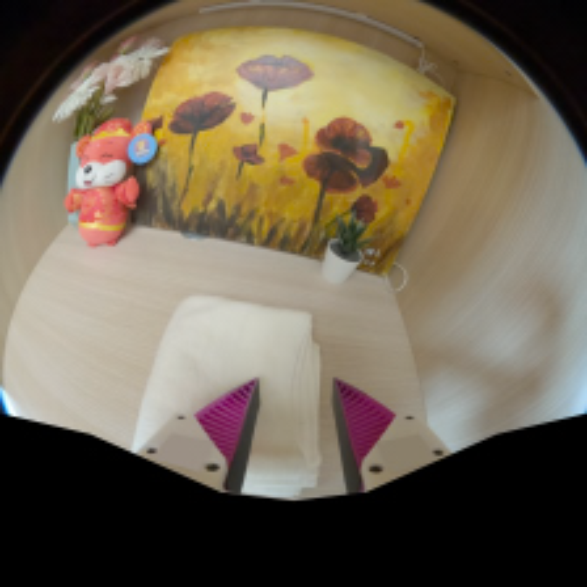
**Question:** If I'm looking through this camera, how far away is the small potted plant at <347, 245>?
**Answer:** 34.0 centimeters

**Question:** What's the spatial distance between the light wooden table at <100, 321> and the yellow ground at <302, 145>?
**Answer:** 36.6 centimeters

**Question:** Which has the larger distance to the camera, the white towel at <250, 347> or the surface at <326, 402>?
**Answer:** The surface at <326, 402>

**Question:** Determine whether the light wooden table at <100, 321> or the yellow ground at <302, 145> is closer to the camera.
**Answer:** The light wooden table

**Question:** How far apart, point to point, are the small potted plant at <347, 245> and the white towel at <250, 347>?
**Answer:** 22.0 centimeters

